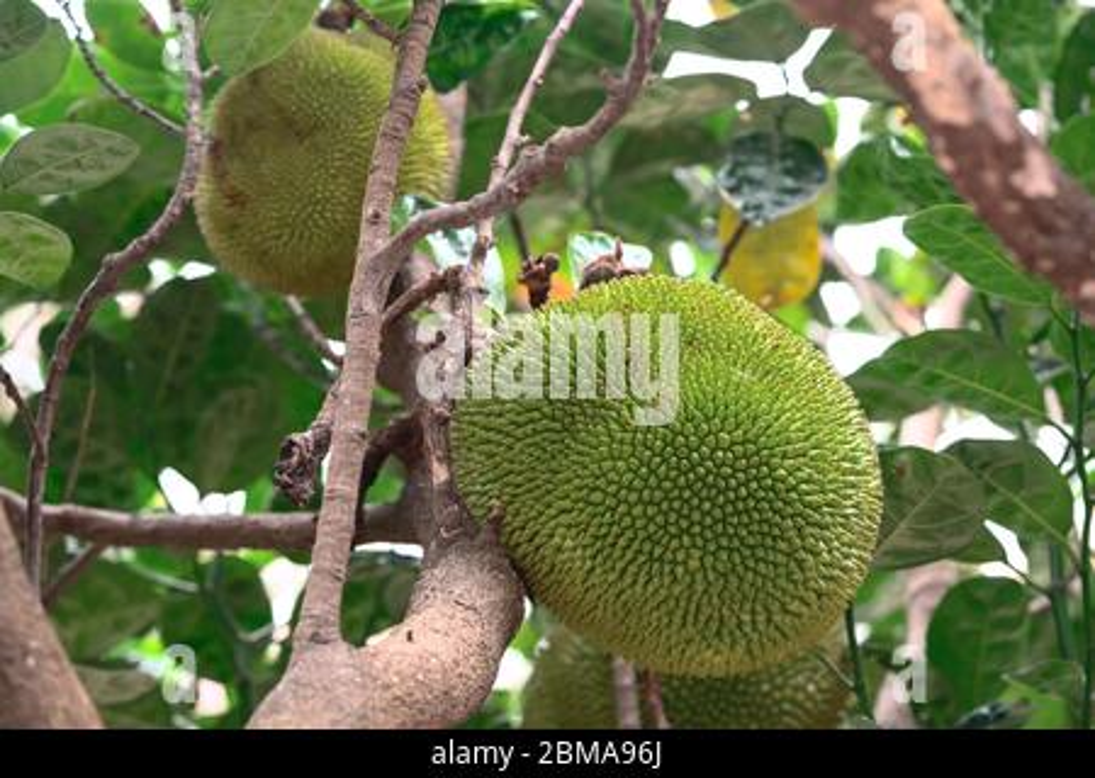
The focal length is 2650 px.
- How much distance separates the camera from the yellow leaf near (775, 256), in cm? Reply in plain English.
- Looking through the camera, the yellow leaf near (775, 256) is about 270.7 centimeters away.
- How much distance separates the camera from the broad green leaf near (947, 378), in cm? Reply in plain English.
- Looking through the camera, the broad green leaf near (947, 378) is about 215.1 centimeters away.
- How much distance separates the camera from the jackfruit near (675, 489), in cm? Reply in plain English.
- Looking through the camera, the jackfruit near (675, 489) is about 180.2 centimeters away.
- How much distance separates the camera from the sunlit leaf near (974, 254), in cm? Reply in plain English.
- Looking through the camera, the sunlit leaf near (974, 254) is about 204.2 centimeters away.
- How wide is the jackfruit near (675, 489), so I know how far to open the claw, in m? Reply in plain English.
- The true width of the jackfruit near (675, 489) is 0.250 meters.
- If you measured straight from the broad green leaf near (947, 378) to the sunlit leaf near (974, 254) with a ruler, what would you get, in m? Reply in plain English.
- Measured in 3D, the distance from the broad green leaf near (947, 378) to the sunlit leaf near (974, 254) is 0.144 meters.
